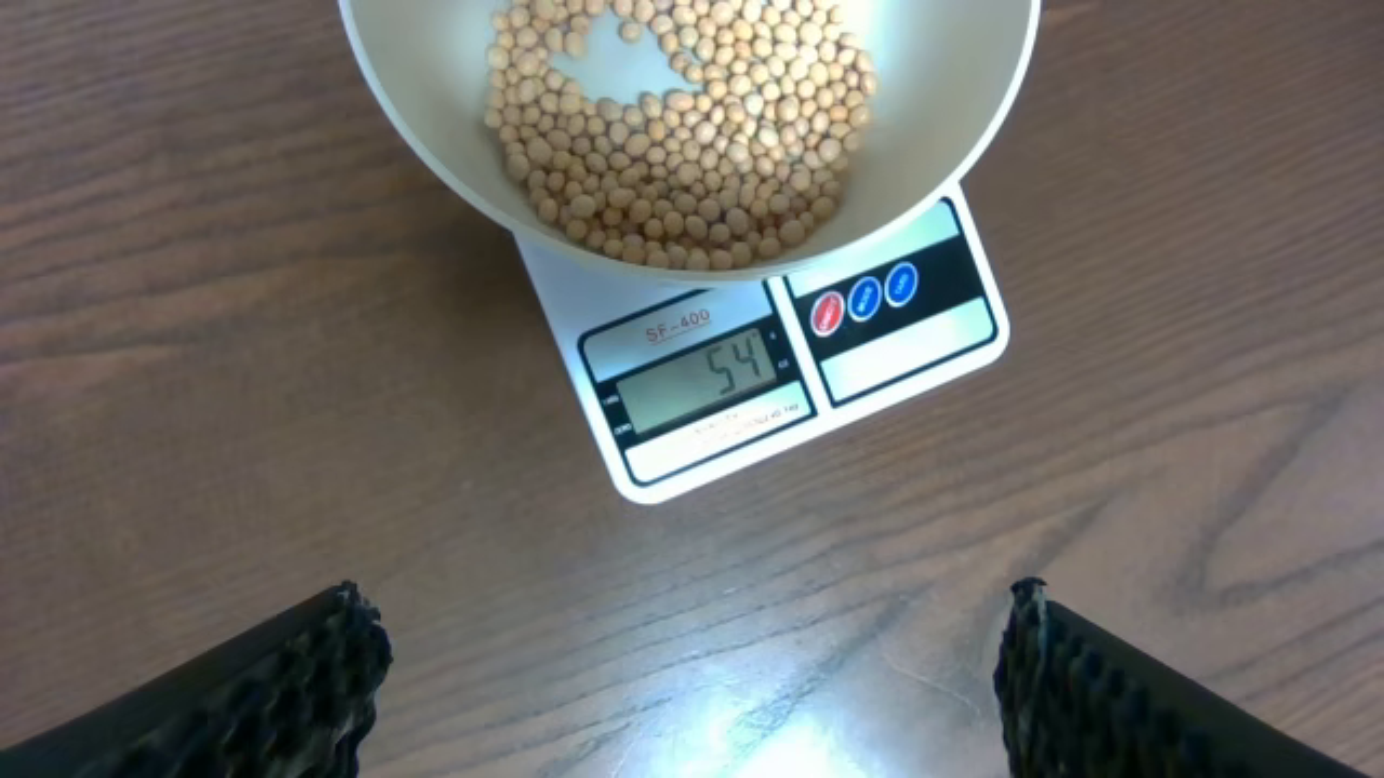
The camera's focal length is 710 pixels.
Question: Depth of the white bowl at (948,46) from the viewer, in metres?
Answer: 0.222 metres

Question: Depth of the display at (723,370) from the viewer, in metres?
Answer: 0.243 metres

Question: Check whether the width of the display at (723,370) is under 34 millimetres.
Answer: Yes

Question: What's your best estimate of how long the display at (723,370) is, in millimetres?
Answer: 52 millimetres

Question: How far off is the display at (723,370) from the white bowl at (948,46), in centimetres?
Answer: 12.7 centimetres

